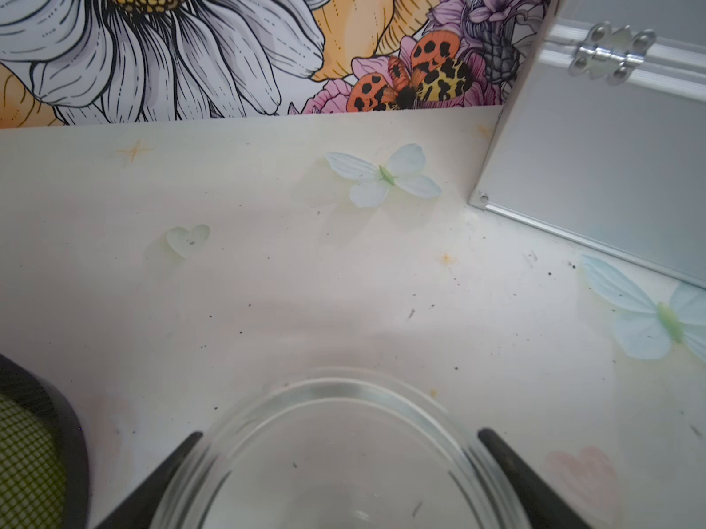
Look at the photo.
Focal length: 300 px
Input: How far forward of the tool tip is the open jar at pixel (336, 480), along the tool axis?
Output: 3.0 cm.
